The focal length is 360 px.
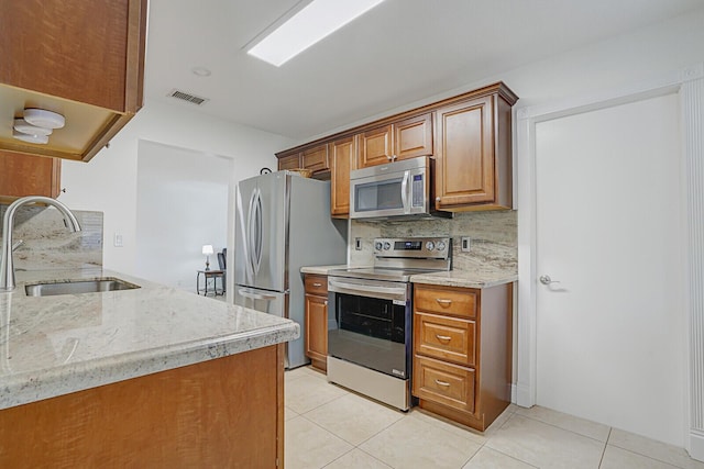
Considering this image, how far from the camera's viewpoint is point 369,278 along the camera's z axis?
261 cm

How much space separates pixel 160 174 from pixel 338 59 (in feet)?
19.7

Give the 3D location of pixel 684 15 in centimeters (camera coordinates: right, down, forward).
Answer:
(187, -123, 200)

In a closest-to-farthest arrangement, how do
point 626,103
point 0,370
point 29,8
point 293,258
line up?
point 0,370, point 29,8, point 626,103, point 293,258

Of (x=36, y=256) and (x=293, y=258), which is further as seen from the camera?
(x=293, y=258)

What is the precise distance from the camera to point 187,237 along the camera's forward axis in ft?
26.3

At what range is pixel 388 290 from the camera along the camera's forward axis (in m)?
2.47

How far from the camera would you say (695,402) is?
6.12ft

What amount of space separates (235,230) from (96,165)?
1297mm

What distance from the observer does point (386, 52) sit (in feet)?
7.92

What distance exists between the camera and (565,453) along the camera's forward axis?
1.92 m

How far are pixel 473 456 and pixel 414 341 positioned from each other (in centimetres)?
71

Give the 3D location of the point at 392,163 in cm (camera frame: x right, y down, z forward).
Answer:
(32, -58, 289)

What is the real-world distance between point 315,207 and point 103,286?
185 cm

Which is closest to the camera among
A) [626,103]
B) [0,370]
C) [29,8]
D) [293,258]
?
[0,370]

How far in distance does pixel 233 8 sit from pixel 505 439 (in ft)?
9.43

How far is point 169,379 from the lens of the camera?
0.67m

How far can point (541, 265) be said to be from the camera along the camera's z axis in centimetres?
254

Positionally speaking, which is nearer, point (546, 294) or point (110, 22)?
point (110, 22)

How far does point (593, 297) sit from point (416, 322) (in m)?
1.16

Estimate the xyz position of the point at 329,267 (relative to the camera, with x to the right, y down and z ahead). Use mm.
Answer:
(-204, 299, 3236)

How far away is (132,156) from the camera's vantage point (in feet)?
10.3
